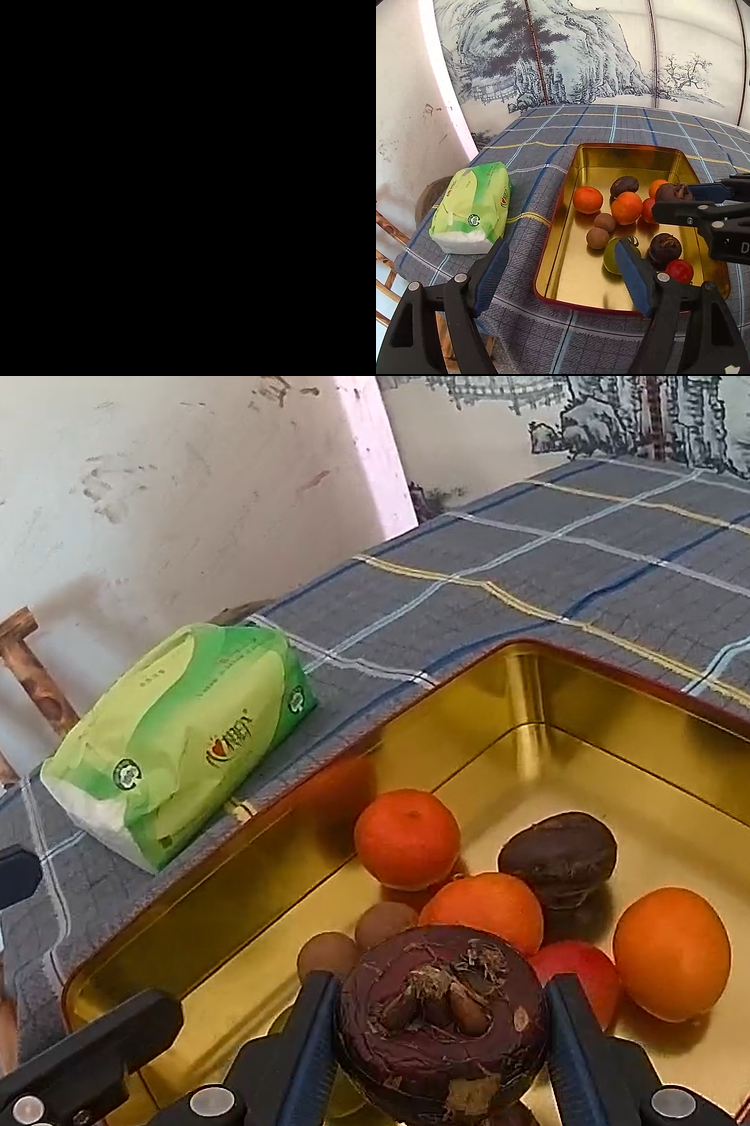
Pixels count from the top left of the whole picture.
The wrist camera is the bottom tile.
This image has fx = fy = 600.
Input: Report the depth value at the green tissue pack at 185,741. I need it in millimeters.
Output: 263 mm
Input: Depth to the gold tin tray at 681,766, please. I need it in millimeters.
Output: 222 mm
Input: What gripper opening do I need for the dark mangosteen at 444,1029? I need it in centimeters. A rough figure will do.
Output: 4 cm
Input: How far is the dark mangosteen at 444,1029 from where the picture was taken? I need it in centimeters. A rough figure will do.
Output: 10 cm
